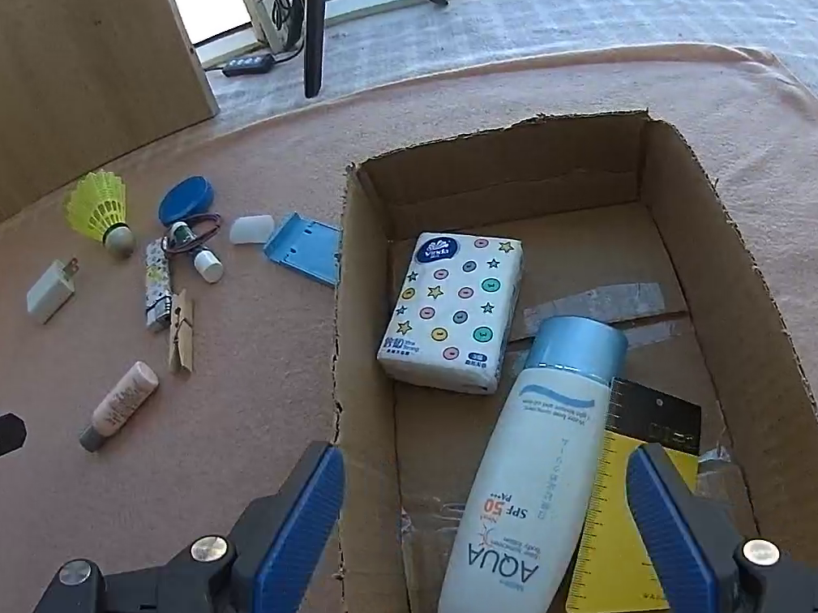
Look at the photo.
Please estimate the real-world length of the blue lid at column 572, row 344, taking its longest visible dimension.
a. 4.0 centimetres b. 7.7 centimetres
=> a. 4.0 centimetres
the blue lid at column 572, row 344 vs the cardboard box at column 618, row 216, which is further away
a. the cardboard box b. the blue lid
=> a. the cardboard box
Distance of the small white bottle at column 528, row 501 from the lens?
a. 17.8 centimetres b. 10.7 centimetres
=> a. 17.8 centimetres
